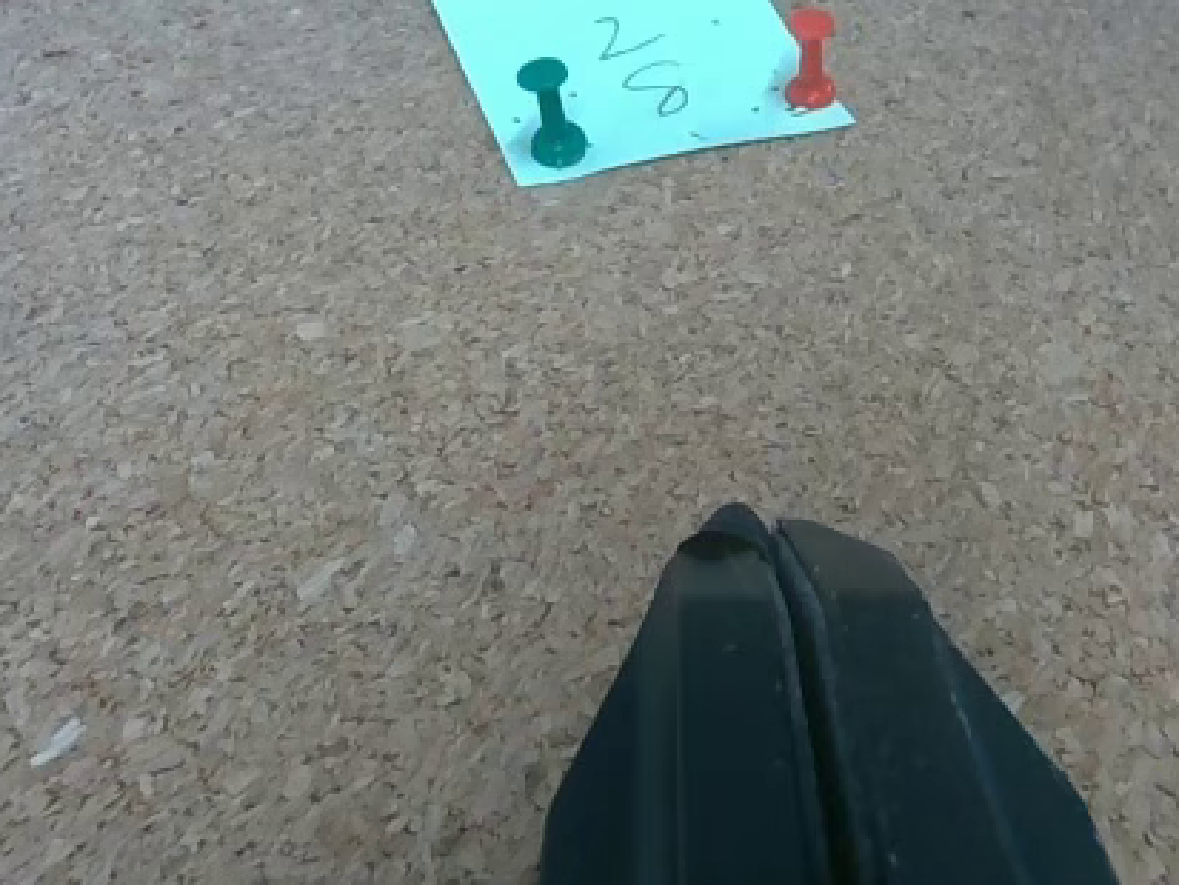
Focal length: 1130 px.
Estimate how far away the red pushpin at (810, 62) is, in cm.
16.6
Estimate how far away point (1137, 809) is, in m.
0.093
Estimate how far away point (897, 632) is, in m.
0.078
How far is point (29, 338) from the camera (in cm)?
12.6
